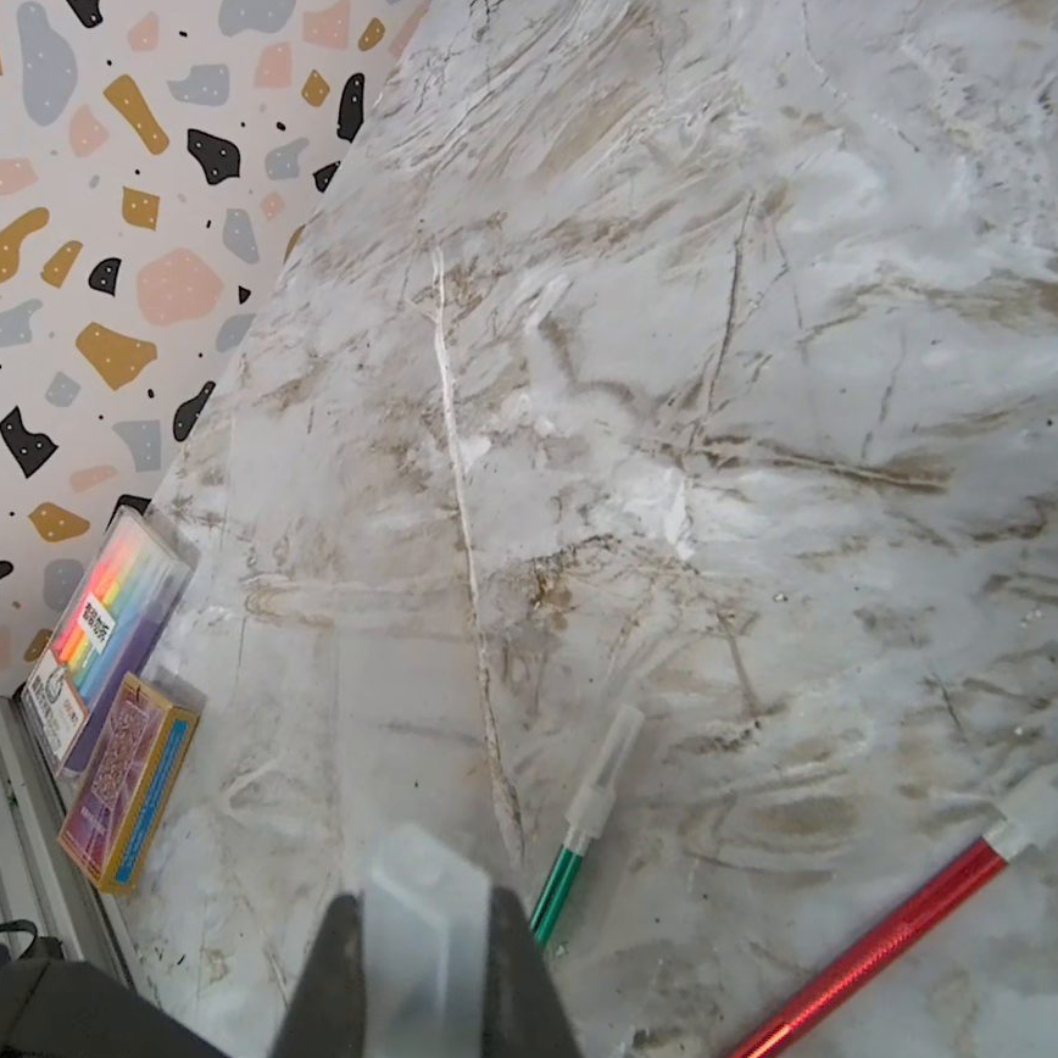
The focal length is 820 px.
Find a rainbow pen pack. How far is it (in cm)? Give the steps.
Location: (121, 605)
Endpoints: (44, 746), (160, 537)
Span in the image = sqrt((160 - 44)**2 + (746 - 537)**2) = 239 px
Physical span ~ 13.8 cm
Distance from the camera = focal length * physical span / span in the image = 820 * 13.8 / 239 = 47.3 cm
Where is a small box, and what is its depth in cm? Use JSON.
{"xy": [145, 736], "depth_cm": 42.9}
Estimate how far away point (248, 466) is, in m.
0.499
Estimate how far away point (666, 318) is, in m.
0.331
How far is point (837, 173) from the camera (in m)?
0.304
